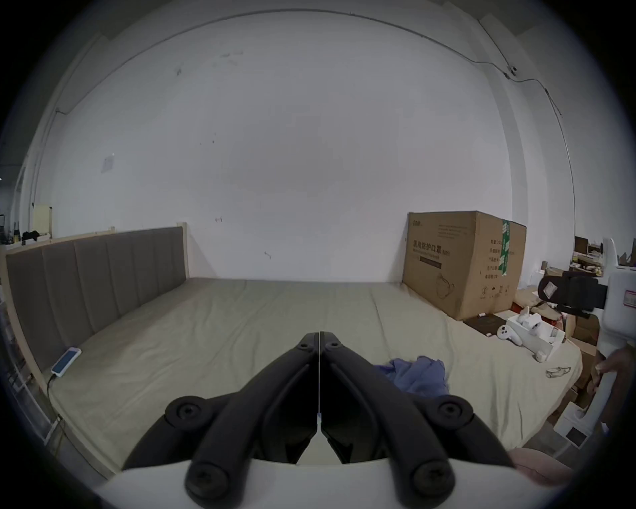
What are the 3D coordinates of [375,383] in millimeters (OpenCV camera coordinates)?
(22, 50, 61)

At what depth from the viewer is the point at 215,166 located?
104.9 centimetres

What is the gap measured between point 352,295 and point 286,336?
1.625ft

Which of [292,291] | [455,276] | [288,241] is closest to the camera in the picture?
[455,276]

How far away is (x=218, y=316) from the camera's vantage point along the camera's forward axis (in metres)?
0.67

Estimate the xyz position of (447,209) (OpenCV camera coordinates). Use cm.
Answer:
(98.4, -34.4, 121.1)

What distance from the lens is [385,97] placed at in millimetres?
1033

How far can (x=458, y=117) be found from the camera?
1.07m

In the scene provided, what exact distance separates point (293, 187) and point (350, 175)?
366 mm

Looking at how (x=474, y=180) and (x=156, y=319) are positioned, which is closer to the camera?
(x=156, y=319)

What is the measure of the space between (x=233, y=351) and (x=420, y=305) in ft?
2.81

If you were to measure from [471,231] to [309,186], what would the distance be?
3.007ft

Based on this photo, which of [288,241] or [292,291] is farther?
[288,241]

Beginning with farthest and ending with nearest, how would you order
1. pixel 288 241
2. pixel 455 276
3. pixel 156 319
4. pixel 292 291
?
pixel 288 241, pixel 292 291, pixel 455 276, pixel 156 319

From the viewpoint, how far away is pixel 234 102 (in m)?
0.97

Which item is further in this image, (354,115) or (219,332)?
(354,115)

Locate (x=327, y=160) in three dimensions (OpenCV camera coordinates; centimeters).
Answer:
(6.0, -58.8, 110.2)

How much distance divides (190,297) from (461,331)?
125.0 centimetres

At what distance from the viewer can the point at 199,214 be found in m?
1.09

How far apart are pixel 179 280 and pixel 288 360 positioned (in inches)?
49.91

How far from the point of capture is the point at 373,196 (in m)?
1.16

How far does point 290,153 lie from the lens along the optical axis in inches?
42.41

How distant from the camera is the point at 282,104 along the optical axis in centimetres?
100.7
